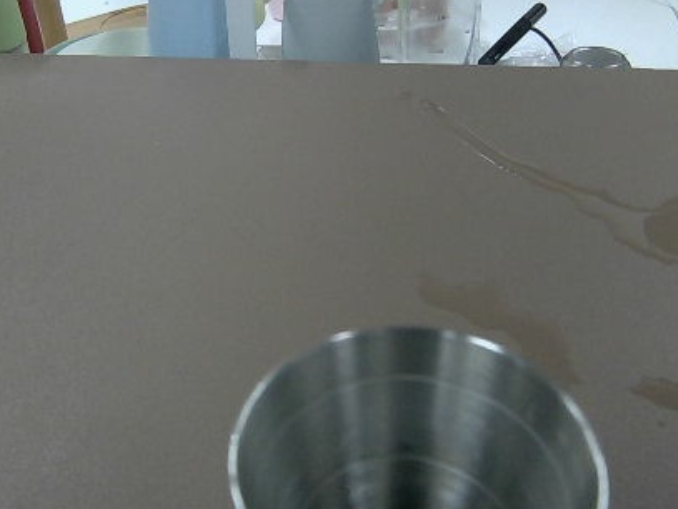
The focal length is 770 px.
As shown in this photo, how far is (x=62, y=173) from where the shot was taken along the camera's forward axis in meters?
0.392

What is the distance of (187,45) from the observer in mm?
555

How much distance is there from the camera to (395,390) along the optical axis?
0.121 m

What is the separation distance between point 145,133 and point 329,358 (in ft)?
1.110

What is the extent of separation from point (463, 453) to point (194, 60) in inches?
17.20

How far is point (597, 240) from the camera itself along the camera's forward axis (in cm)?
33.6

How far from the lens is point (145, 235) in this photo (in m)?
0.347

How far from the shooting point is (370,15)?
0.546m

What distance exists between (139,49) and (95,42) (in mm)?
38

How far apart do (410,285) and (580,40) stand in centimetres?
60.2

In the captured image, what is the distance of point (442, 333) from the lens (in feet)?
0.384

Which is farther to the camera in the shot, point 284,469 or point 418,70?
point 418,70

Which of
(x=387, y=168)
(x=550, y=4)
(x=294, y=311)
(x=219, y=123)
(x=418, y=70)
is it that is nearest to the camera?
(x=294, y=311)

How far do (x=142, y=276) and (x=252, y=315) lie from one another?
0.054 m

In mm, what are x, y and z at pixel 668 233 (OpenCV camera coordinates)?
(144, -9, 338)

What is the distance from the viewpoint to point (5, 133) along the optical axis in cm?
43.0

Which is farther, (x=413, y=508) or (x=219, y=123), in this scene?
(x=219, y=123)

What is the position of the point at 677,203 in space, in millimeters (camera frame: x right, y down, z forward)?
(156, -24, 358)

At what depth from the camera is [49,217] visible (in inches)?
14.15

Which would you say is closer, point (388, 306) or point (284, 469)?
point (284, 469)

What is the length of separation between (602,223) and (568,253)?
0.099 ft

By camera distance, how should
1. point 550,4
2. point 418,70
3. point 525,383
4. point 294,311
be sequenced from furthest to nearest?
point 550,4, point 418,70, point 294,311, point 525,383

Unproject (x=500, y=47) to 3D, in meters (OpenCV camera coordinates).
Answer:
(0.151, -0.194, 0.715)
